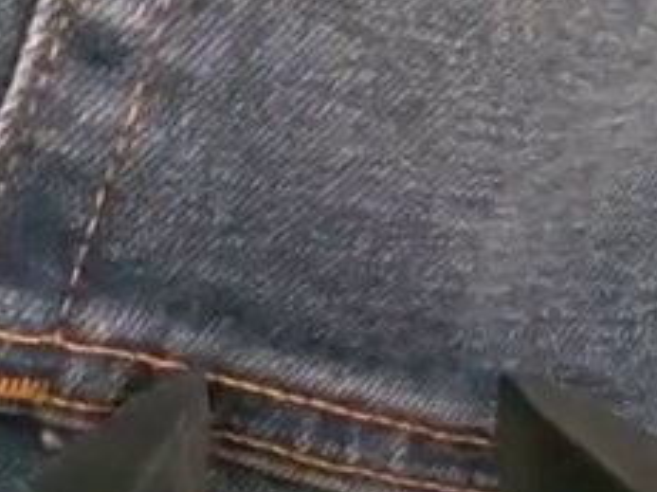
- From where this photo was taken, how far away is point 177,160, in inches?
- 4.4 in.
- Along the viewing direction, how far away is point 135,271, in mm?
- It's about 111 mm away.
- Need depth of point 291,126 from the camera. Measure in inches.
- It's roughly 4.5 in from the lens.
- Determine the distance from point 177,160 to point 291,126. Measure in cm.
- Looks like 1.5 cm.
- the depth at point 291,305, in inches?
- Roughly 4.6 in.
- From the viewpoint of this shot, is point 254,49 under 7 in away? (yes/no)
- Yes.
